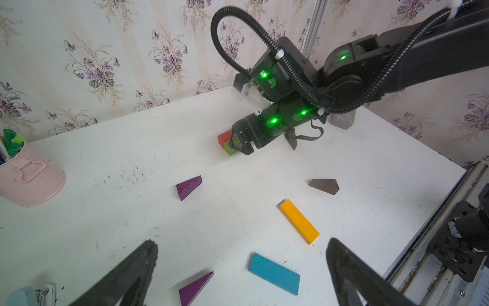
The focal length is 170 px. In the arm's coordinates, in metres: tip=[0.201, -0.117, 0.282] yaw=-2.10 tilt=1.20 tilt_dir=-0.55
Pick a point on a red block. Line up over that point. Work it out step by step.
Red block: at (225, 136)
Going straight down, the gripper lands at: (234, 294)
Offset right in the image: about -0.037 m
Offset up in the image: about 0.331 m
Image right, in the arm's axes = (cos(yaw), sin(yaw)) = (cos(-2.10), sin(-2.10)) = (-0.505, -0.863)
Image up, in the arm's axes = (-sin(yaw), cos(yaw)) = (0.863, -0.505)
Move = offset right * image right + offset up * image up = -0.037 * (-0.505, -0.863) + 0.331 * (0.863, -0.505) = (0.304, -0.135) m
Target = tip + move = (0.201, -0.117) + (0.304, -0.135) = (0.505, -0.252) m
Distance to move = sqrt(0.304^2 + (-0.135)^2) = 0.333 m
Lined up before moving (within 0.02 m)? 0.333 >= 0.02, so no
